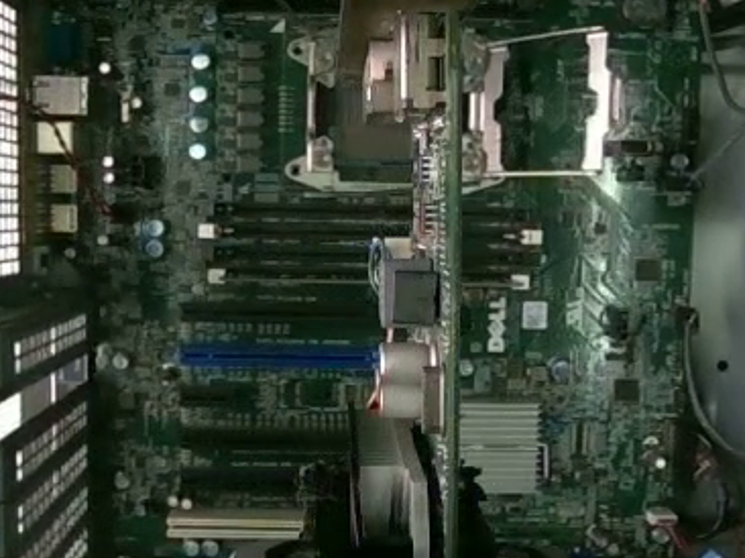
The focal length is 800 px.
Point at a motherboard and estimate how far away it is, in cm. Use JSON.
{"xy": [228, 265], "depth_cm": 37.4}
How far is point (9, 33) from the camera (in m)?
0.329
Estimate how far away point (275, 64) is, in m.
0.373
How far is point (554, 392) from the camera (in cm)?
38.5
